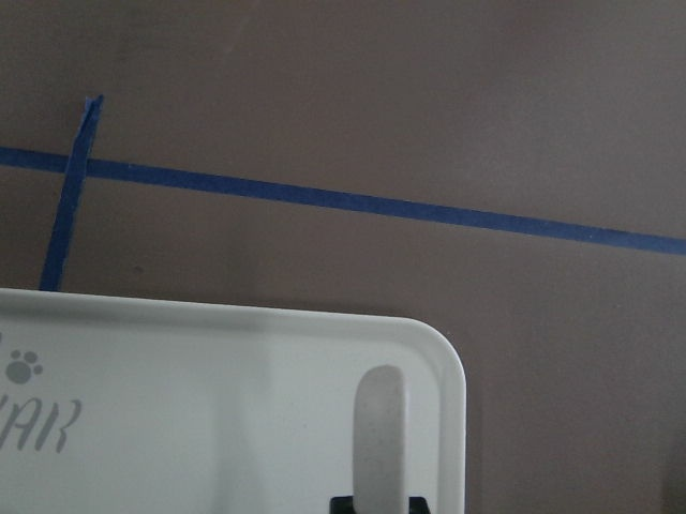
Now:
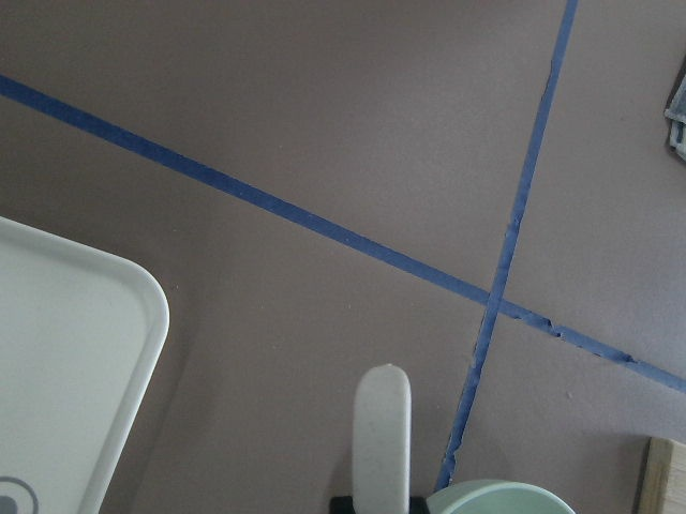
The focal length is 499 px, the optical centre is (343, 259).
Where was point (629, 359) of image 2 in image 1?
out of view
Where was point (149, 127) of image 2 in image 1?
[372, 184]
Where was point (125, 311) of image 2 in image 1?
[412, 369]
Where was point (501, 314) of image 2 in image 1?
out of view
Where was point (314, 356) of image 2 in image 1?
[602, 367]
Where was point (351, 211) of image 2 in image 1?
[583, 206]
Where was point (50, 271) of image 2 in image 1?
[334, 349]
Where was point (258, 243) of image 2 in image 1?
[508, 266]
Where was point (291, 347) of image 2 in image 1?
[576, 364]
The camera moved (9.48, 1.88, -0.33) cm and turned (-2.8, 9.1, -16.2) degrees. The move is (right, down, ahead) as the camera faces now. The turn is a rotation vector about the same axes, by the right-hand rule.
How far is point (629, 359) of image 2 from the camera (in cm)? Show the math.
Same point in image 1: out of view, so can't triangulate
Depth by eye ≈ 38.0 cm
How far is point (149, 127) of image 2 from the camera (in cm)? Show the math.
Same point in image 1: (372, 184)
Lens distortion: small
Without the rotation = (372, 184) rotated by (2.8, -9.1, 16.2) degrees = (317, 159)
Disparity in x = 317 - 149 = 168 px
Pixels from centre = 317 - 343 = -26 px
Depth = (focal length × move right - pixels from centre × move ahead) / disparity = (499 × 9.48 - (-26) × (-0.33)) / 168 = (4730.52 - 8.58) / 168 = 4721.94 / 168 = 28.1 cm
